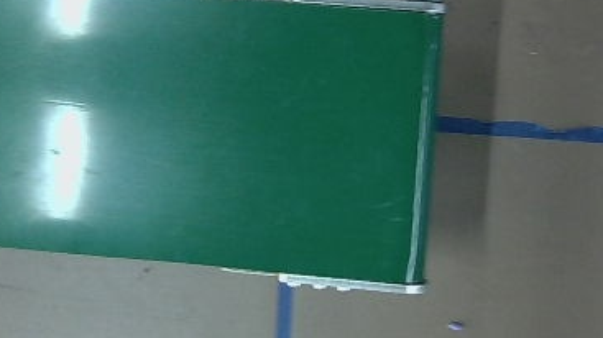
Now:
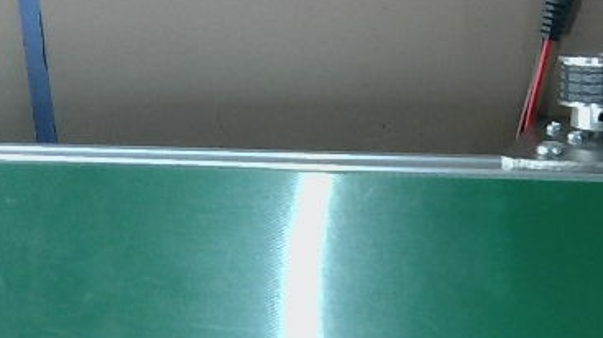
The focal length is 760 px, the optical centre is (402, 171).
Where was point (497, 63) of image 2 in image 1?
out of view
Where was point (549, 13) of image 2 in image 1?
out of view
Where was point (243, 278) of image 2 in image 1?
[56, 48]
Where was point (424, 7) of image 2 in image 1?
out of view
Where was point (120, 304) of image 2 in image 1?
out of view
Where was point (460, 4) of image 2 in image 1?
out of view
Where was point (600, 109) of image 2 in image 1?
out of view
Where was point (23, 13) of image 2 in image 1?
out of view
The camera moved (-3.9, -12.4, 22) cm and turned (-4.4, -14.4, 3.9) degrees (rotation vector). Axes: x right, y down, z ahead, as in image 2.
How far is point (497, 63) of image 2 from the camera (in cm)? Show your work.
Same point in image 1: out of view, so can't triangulate
Depth by eye ≈ 26.3 cm
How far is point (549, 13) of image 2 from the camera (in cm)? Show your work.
Same point in image 1: out of view, so can't triangulate
Depth by eye ≈ 24.7 cm
